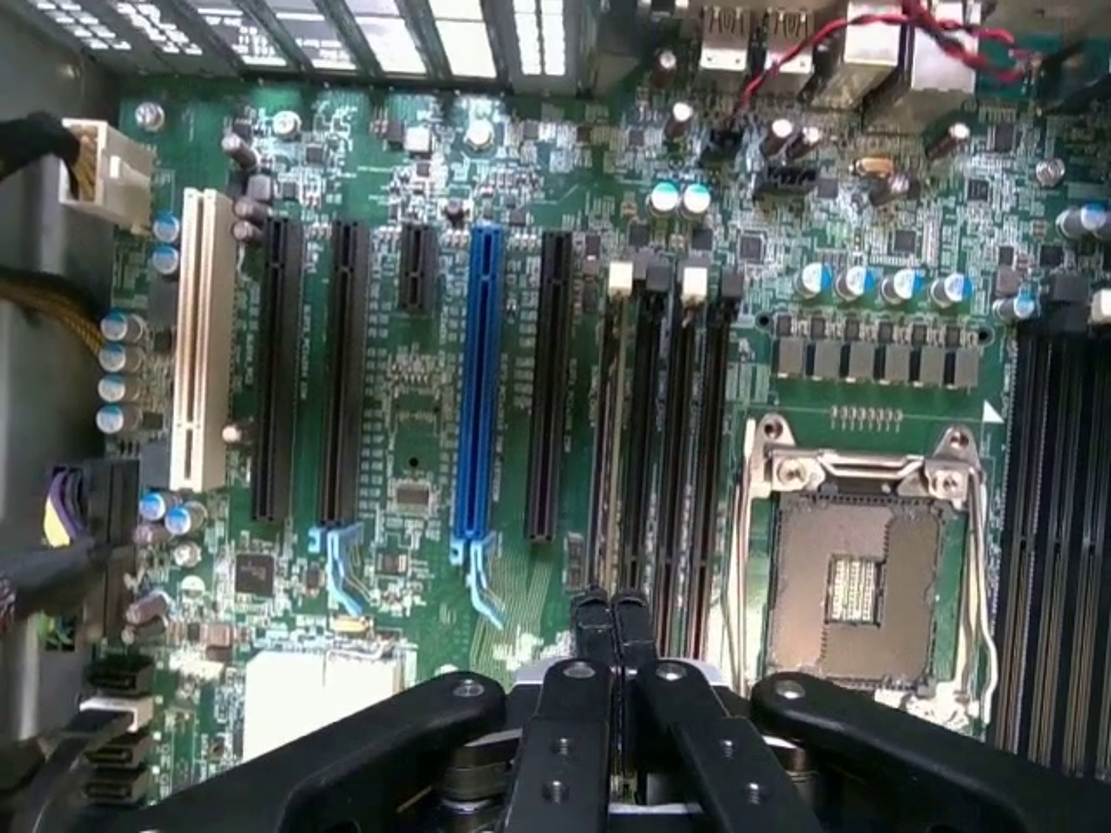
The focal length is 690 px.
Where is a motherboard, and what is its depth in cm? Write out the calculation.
Pixel: (469, 360)
Edges: (112, 437), (1006, 428)
Span in the image = sqrt((1006 - 112)^2 + (437 - 428)^2) = 894 px
True span ≈ 27.1 cm
Depth = focal length * true span / span in the image = 690 * 27.1 / 894 = 20.9 cm
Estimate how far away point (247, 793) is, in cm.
7.6
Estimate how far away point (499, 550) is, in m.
0.208
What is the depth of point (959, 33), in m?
0.172
